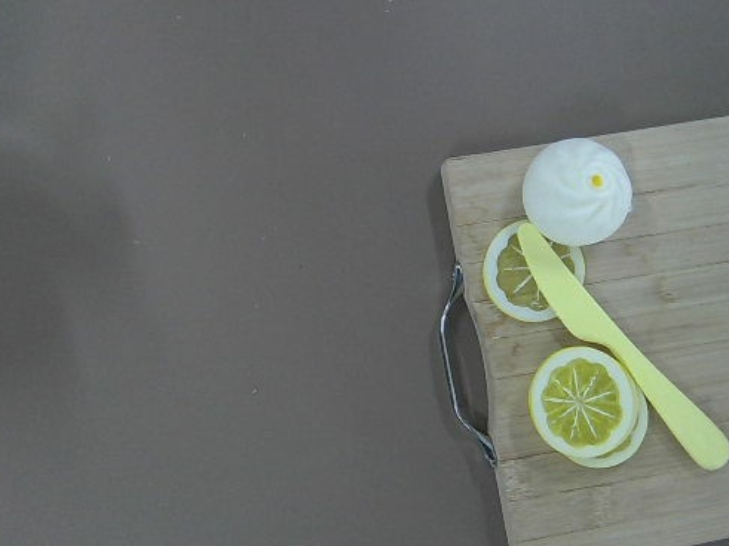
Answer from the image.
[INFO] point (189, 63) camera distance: 41 cm
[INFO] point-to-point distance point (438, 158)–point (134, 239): 18 cm
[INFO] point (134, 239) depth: 39 cm
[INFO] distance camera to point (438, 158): 41 cm
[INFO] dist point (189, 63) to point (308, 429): 22 cm
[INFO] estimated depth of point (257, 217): 40 cm
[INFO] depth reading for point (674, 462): 38 cm
